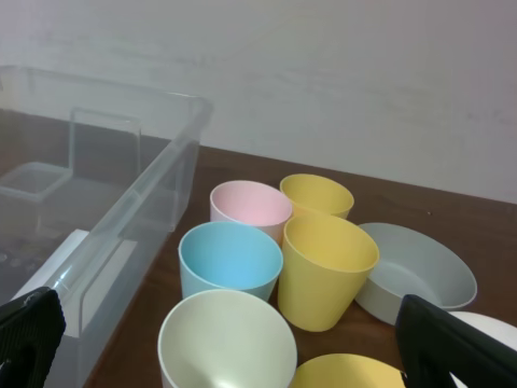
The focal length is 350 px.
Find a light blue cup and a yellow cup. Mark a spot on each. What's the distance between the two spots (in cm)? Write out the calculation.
Light blue cup: at (231, 254), depth ≈ 29.6 cm
Yellow cup: at (329, 248), depth ≈ 32.2 cm
Difference in the image plane ≈ 9.1 cm
Depth difference = 32.2 - 29.6 = 2.6 cm
Total distance = √(difference in the image plane² + depth difference²) = √(9.1² + 2.6²) = 9.5 cm
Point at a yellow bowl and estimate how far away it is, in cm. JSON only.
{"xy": [336, 371], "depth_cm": 23.0}
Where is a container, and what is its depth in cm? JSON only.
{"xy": [39, 166], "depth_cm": 47.9}
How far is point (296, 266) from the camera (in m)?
0.27
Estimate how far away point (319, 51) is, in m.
0.52
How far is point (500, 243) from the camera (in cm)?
46.9
